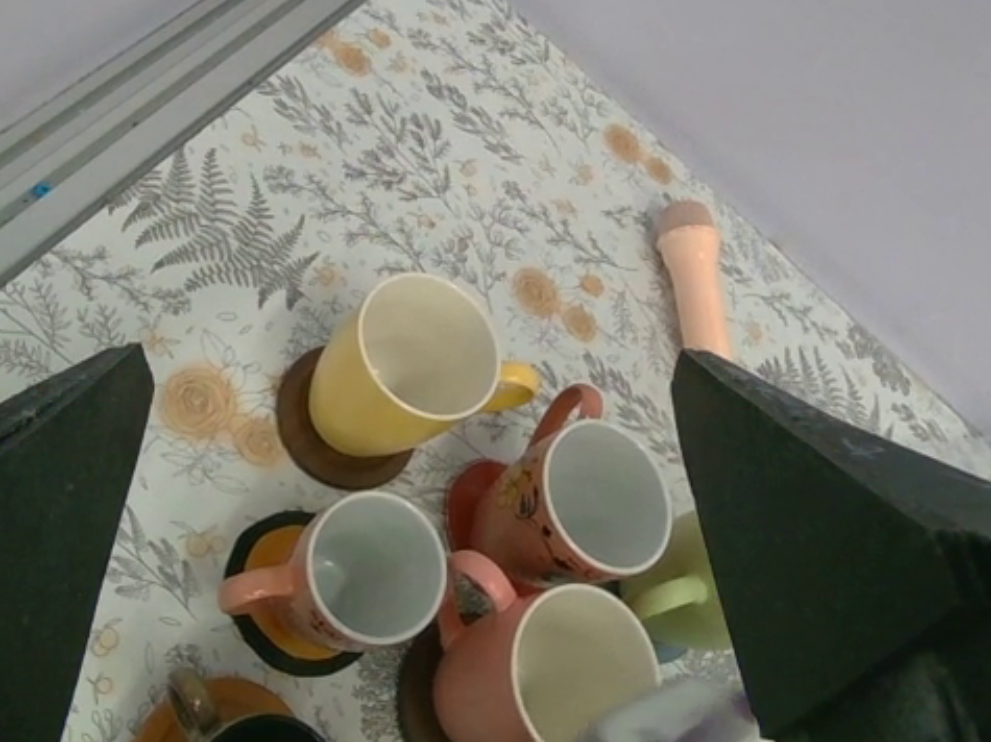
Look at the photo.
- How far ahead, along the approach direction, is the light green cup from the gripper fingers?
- 8.7 cm
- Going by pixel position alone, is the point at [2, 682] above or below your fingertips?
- below
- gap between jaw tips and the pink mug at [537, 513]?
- 32.7 cm
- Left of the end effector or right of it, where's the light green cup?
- right
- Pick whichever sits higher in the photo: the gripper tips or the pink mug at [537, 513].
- the gripper tips
